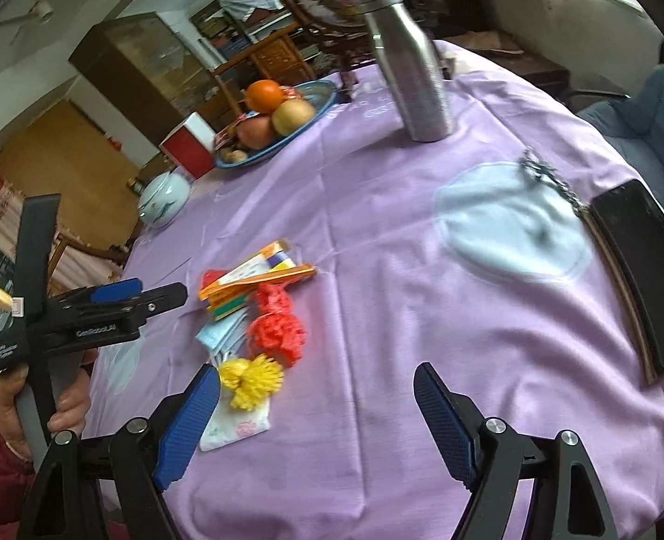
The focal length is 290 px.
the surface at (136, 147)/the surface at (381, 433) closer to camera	the surface at (381, 433)
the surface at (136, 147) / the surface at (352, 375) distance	2.79 m
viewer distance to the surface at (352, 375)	0.21 m
